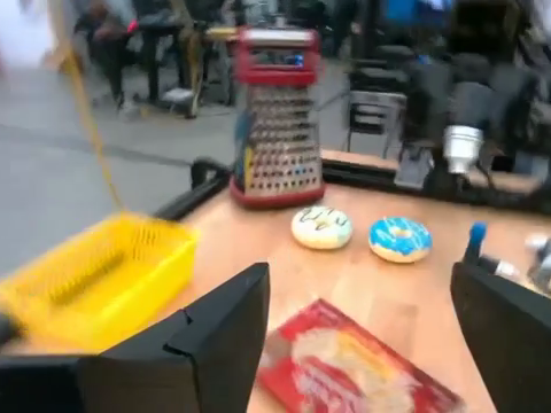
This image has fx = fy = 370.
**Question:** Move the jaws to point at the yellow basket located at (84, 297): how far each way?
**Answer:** 0.257 meters to the left and 0.157 meters down should do it.

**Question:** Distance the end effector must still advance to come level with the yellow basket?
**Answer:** Something like 0.226 meters.

